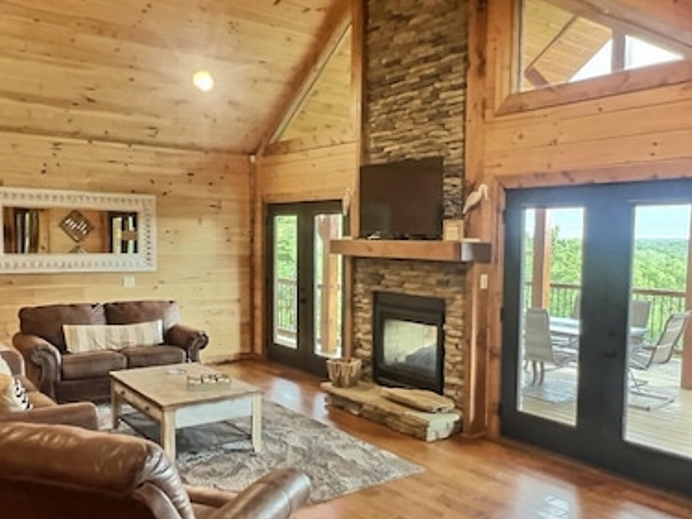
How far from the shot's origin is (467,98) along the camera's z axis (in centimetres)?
536

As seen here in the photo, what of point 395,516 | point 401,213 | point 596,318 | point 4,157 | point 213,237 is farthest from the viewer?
point 213,237

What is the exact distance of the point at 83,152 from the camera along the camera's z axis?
298 inches

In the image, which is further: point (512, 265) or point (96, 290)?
point (96, 290)

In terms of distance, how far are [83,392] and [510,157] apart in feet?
14.3

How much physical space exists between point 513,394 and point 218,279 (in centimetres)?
465

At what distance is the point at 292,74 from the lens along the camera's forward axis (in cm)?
756

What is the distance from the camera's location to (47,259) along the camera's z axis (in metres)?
7.34

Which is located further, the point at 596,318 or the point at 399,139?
the point at 399,139

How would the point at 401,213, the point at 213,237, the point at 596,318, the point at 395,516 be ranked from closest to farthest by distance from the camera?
1. the point at 395,516
2. the point at 596,318
3. the point at 401,213
4. the point at 213,237

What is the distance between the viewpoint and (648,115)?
162 inches

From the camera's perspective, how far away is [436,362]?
18.7 feet

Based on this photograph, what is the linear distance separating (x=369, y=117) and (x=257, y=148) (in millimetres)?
2669

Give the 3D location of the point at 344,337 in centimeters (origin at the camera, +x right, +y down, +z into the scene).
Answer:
(-1, 81, 674)

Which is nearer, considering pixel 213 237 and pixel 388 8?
pixel 388 8

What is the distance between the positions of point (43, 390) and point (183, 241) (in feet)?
9.38

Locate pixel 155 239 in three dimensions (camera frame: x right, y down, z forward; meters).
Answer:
(-2.29, -0.23, 8.08)

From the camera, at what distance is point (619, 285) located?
4394mm

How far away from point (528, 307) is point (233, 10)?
3.91 metres

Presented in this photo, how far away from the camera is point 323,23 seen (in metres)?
7.01

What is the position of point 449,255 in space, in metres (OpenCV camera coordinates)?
(0.82, -0.02, 5.14)

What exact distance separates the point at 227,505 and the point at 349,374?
3.81 metres

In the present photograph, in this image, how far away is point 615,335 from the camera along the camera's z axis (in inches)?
173
